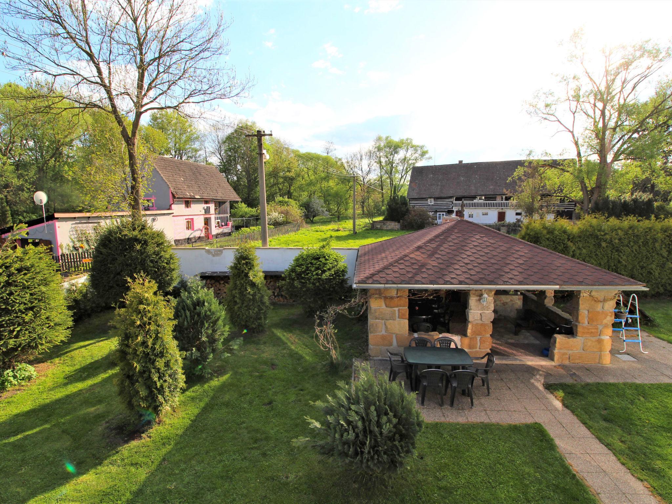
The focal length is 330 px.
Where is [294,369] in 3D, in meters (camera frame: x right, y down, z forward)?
(-1.08, 3.07, 8.48)

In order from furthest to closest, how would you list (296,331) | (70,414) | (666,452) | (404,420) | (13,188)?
(13,188) > (296,331) > (70,414) > (666,452) > (404,420)

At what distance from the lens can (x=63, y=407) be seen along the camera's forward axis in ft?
23.6

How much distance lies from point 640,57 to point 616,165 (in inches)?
221

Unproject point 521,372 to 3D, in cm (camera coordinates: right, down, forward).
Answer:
(431, 280, 758)

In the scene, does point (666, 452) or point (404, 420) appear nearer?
point (404, 420)

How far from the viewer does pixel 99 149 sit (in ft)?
78.0

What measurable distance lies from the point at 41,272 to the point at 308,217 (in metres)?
35.1

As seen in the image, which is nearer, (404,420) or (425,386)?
(404,420)

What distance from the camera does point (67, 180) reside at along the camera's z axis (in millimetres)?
29422

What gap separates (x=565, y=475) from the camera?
15.2 feet

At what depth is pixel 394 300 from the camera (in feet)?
26.0

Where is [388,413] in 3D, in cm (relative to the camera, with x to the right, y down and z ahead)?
(69, 210, 425)

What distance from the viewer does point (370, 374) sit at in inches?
176

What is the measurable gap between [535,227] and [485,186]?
27280mm

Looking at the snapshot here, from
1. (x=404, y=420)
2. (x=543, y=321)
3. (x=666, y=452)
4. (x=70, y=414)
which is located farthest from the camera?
(x=543, y=321)

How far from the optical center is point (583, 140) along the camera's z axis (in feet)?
64.5

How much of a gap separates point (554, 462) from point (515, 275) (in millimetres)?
3720

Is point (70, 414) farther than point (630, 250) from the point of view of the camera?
No

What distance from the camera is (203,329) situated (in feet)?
26.6

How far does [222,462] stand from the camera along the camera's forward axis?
17.4 feet

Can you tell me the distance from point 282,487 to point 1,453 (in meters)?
5.21

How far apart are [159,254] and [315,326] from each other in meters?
7.21
